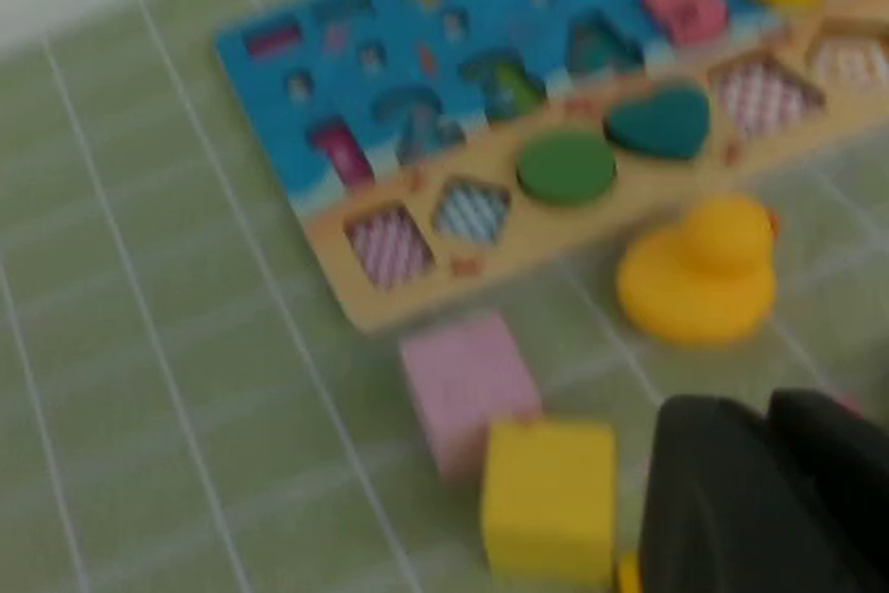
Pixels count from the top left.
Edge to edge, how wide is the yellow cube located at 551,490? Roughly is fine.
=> roughly 4 centimetres
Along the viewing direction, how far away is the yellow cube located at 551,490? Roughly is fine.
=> roughly 36 centimetres
